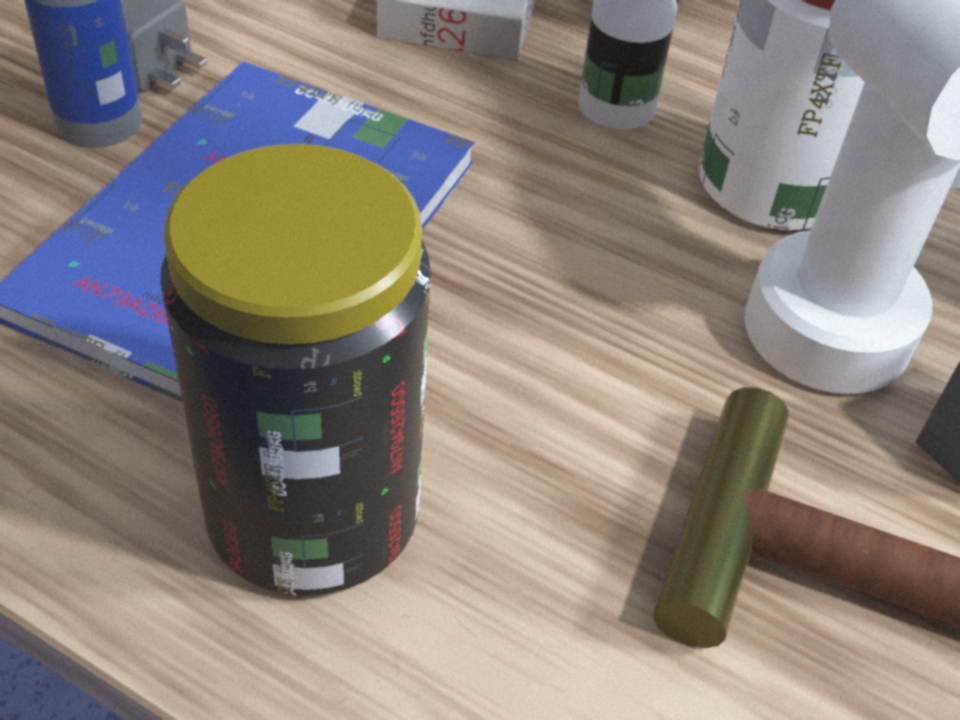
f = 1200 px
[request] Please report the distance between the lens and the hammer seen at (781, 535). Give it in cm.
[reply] about 45.0 centimetres
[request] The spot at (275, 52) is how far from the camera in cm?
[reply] about 67.1 centimetres
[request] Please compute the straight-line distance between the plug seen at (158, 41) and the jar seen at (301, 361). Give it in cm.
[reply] about 35.0 centimetres
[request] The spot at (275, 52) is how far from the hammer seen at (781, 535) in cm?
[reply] about 39.6 centimetres
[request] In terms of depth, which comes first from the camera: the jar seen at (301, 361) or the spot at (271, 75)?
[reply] the jar seen at (301, 361)
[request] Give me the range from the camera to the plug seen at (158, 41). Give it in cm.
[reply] about 62.9 centimetres
